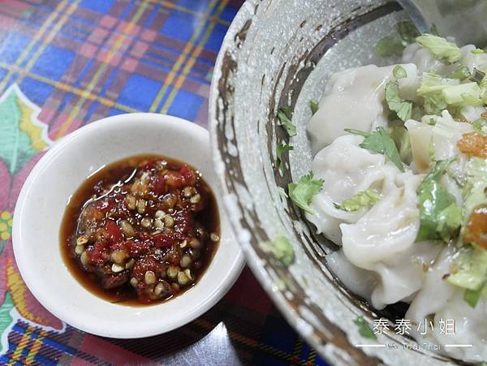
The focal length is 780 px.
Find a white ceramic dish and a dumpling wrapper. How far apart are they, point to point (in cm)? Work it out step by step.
White ceramic dish: at (52, 208), depth ≈ 31.8 cm
Dumpling wrapper: at (356, 102), depth ≈ 29.5 cm
Difference in the image plane ≈ 12.7 cm
Depth difference = 31.8 - 29.5 = 2.3 cm
Total distance = sqrt(difference in the image plane^2 + depth difference^2) = sqrt(12.7^2 + 2.3^2) = 12.9 cm
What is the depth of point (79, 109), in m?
0.37
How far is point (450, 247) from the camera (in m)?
0.26
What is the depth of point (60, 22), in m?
0.40
